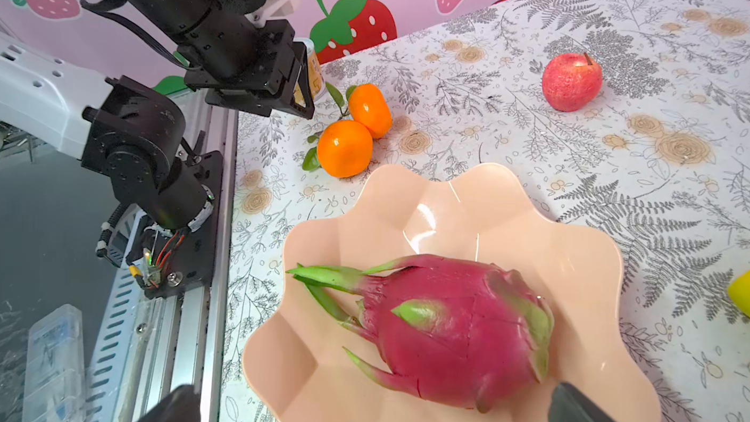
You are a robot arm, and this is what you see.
Q: To swap the red-pink fruit located at column 455, row 320 and the small red fruit located at column 572, row 79, which way should someone at the camera slide the red-pink fruit located at column 455, row 320, left or right?
A: Right
Q: If you push the red-pink fruit located at column 455, row 320 sideways from its left side, as seen from the camera, does it move toward the gripper or away from the gripper?
A: Away from the gripper
Q: Suppose a robot drags the small red fruit located at column 572, row 79 a little to the left. Relative to the image, is that away from the centre or toward the centre?
A: Toward the centre
